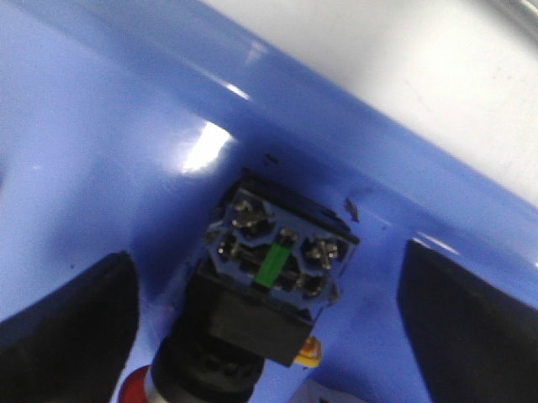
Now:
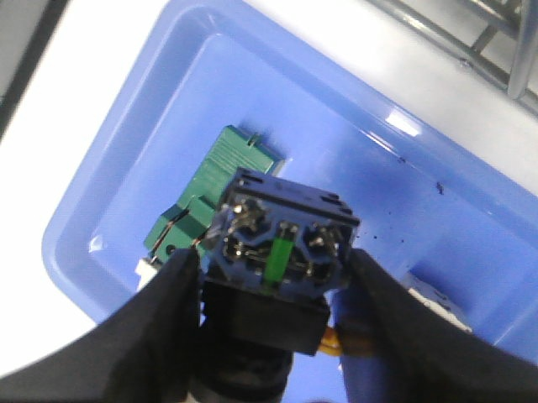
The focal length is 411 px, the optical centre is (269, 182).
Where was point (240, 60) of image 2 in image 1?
out of view
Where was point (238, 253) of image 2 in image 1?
moved
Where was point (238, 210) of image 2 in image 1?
moved
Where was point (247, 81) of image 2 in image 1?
out of view
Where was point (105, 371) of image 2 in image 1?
on the gripper
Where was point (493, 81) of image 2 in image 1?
out of view
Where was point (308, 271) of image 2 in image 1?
moved
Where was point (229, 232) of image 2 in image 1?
moved
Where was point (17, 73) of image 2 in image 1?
out of view
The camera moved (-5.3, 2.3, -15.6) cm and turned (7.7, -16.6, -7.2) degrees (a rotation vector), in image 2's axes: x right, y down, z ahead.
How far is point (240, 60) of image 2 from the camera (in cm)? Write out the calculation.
In image 1: out of view, so can't triangulate
Depth by eye ≈ 30.4 cm
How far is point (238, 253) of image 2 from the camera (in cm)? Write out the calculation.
In image 1: it moved, so can't triangulate
Depth by eye ≈ 10.8 cm
